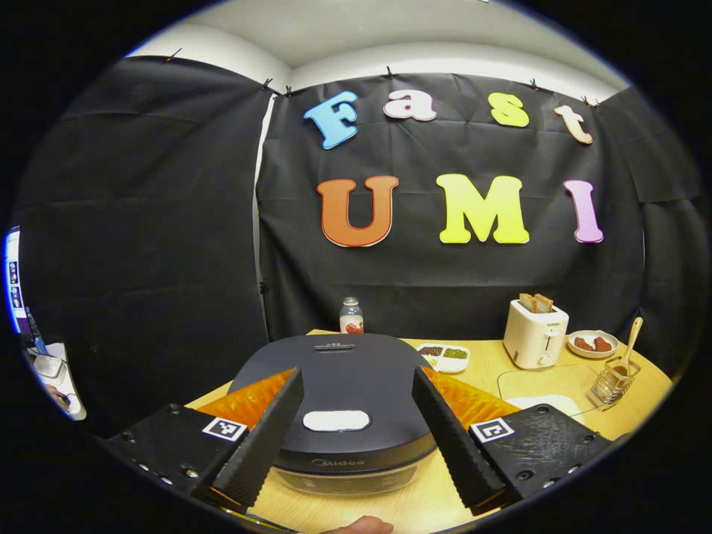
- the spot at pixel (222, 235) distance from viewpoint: 79.4 centimeters
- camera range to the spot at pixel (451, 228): 75.8 centimeters
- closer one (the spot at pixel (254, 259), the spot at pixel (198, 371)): the spot at pixel (198, 371)
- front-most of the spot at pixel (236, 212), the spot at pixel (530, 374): the spot at pixel (530, 374)
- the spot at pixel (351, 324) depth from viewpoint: 59.9 centimeters
